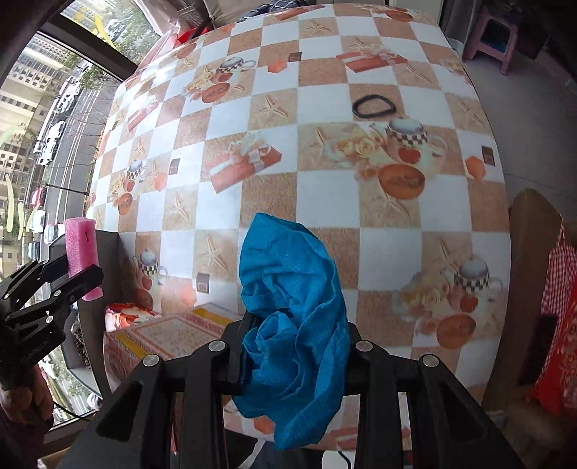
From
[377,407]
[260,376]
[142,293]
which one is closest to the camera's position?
[377,407]

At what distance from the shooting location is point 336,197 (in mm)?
222

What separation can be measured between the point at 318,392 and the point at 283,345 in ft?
0.066

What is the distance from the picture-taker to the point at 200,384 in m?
0.053

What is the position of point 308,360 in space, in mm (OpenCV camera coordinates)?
(6, 39, 69)

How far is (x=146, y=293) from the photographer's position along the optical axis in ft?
0.932

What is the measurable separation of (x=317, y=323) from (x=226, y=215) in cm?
21.0

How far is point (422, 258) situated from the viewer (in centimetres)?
19.7

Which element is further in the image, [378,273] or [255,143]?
[255,143]

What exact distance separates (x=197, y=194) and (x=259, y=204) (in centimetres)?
9.1

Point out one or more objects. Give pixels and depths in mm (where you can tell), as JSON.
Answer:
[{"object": "patterned orange box", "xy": [169, 339]}, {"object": "hair tie", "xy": [374, 105]}, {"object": "crumpled blue cloth", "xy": [292, 310], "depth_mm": 79}, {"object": "pink sponge", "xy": [82, 252]}]

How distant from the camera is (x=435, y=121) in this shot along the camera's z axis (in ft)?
0.632

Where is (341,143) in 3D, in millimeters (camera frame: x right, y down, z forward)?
(55, -113, 222)

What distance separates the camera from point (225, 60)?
27.1 cm

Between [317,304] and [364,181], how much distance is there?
179 mm

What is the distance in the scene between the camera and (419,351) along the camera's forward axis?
191 millimetres

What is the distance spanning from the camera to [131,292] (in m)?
0.294

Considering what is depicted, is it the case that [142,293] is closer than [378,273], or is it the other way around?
[378,273]
